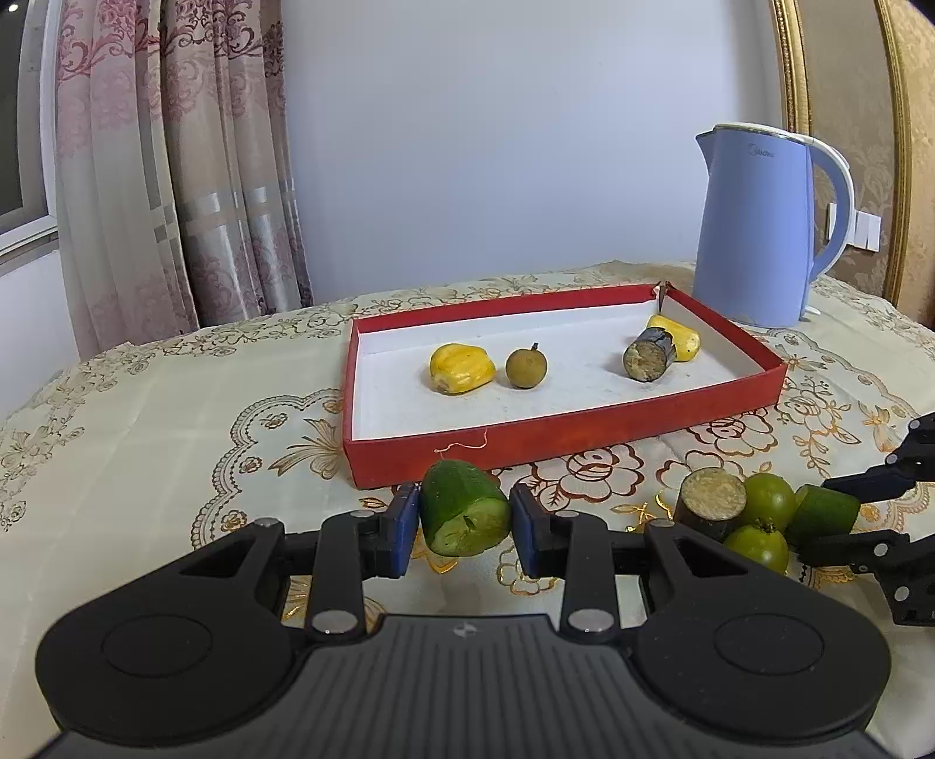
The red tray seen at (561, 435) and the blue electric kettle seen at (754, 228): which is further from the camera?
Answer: The blue electric kettle.
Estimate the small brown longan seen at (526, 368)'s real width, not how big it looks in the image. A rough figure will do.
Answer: 3 centimeters.
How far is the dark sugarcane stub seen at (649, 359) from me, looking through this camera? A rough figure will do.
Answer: 31 centimeters.
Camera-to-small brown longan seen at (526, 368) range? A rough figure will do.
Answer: 31 centimeters.
